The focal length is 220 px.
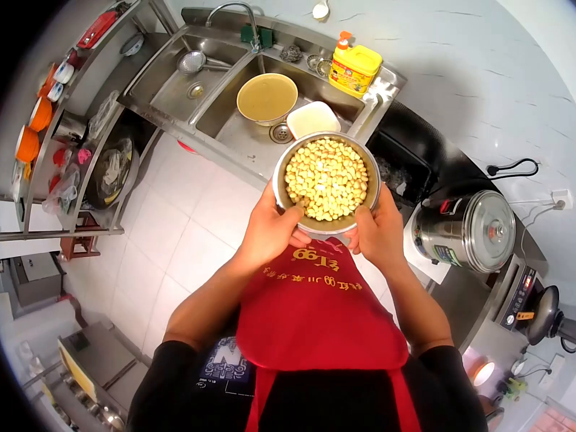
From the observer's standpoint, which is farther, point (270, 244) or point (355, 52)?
point (355, 52)

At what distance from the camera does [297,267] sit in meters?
0.38

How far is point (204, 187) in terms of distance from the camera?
1456 millimetres

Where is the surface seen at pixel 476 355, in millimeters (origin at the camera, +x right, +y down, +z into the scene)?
(907, 696, 620)

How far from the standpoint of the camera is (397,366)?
18.2cm

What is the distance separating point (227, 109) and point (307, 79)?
370 mm

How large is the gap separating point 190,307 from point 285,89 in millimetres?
789

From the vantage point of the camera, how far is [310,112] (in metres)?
0.84

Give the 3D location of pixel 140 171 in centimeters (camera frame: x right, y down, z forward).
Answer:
(-116.1, -35.4, 141.9)

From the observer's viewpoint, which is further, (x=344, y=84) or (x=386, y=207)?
(x=344, y=84)

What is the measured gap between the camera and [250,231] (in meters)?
0.32

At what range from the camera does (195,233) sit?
60.00 inches

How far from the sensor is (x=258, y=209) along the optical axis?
32.3cm

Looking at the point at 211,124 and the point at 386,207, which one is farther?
the point at 211,124

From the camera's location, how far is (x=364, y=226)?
0.30 meters

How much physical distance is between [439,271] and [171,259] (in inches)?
75.75

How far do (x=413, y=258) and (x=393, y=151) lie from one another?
631 millimetres

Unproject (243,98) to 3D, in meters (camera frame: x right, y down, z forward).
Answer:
(-0.192, -0.471, 0.790)

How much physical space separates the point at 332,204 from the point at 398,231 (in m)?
0.12

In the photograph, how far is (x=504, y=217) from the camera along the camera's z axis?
647mm

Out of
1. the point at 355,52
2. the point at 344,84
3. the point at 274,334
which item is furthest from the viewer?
the point at 344,84

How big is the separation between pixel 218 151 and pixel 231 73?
0.35m

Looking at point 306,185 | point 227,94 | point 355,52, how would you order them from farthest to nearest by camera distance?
point 227,94, point 355,52, point 306,185
